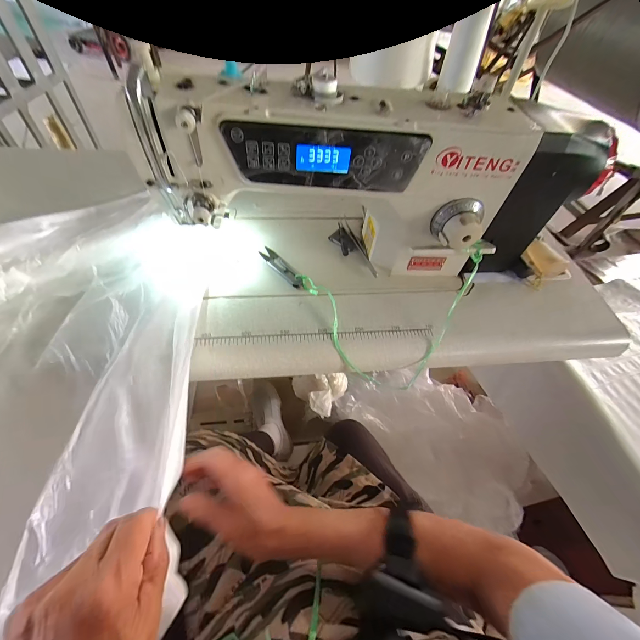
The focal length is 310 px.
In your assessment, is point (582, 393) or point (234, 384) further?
point (234, 384)

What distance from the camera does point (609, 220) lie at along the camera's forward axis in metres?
1.09

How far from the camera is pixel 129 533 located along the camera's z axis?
0.628ft

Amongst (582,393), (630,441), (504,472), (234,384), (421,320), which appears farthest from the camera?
(234,384)

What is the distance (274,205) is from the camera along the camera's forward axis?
545 millimetres

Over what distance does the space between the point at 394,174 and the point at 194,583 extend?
1.770 feet

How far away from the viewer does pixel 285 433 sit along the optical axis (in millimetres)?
870

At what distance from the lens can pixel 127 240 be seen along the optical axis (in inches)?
16.96

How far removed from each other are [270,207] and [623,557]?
785 millimetres

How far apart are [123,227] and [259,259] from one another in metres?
0.20

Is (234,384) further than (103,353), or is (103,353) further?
(234,384)

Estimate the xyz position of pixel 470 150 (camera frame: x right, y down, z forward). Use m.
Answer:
(0.161, -0.181, 0.326)

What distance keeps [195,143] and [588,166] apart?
1.406ft

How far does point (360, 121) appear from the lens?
0.975ft

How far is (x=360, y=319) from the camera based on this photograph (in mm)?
418

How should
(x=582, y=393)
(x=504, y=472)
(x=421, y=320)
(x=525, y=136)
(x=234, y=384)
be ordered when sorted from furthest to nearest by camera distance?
(x=234, y=384), (x=504, y=472), (x=582, y=393), (x=421, y=320), (x=525, y=136)

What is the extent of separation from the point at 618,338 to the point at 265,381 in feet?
2.49

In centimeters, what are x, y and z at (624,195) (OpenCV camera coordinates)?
(107.0, -43.7, 107.6)

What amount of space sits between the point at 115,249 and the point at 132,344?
172mm

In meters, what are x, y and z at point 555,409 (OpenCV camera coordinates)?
(0.453, 0.172, 0.589)

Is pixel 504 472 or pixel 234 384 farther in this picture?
pixel 234 384

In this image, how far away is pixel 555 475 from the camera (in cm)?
56.7

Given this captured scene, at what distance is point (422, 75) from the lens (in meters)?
0.57
